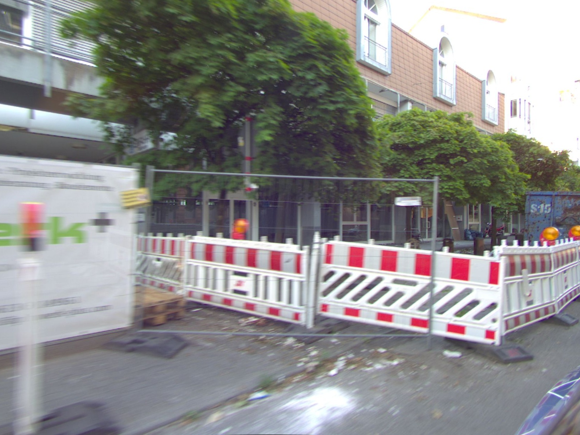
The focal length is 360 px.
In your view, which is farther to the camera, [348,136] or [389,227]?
[389,227]

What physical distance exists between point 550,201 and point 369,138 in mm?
9599

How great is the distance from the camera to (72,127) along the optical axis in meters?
9.33

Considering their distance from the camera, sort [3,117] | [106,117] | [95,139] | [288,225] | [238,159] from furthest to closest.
1. [288,225]
2. [95,139]
3. [3,117]
4. [238,159]
5. [106,117]

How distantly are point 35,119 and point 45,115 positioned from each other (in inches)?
9.6

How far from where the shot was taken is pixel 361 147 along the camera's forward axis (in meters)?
7.10

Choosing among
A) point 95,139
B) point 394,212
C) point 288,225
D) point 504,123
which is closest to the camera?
point 95,139

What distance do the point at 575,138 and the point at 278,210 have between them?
138 ft

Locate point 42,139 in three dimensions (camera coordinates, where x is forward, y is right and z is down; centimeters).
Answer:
(1028, -736, -222)

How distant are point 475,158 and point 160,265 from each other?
7.92 m

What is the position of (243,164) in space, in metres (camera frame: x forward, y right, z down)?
(6.06, -0.79, -0.87)

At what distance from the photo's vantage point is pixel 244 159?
5994 mm

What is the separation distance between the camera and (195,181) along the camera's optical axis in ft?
20.4

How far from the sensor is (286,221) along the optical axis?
50.3 ft

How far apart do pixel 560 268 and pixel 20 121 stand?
11800 millimetres

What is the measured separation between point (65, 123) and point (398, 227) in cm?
1663

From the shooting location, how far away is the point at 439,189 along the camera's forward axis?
30.5 ft

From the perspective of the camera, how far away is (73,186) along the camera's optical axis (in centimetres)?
352

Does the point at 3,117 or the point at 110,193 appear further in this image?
the point at 3,117

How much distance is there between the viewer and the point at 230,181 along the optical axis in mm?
6045

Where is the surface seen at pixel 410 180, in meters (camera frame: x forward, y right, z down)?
(9.72, 3.18, -0.94)

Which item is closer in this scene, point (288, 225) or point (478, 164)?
point (478, 164)

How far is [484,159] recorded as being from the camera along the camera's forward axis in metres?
9.52
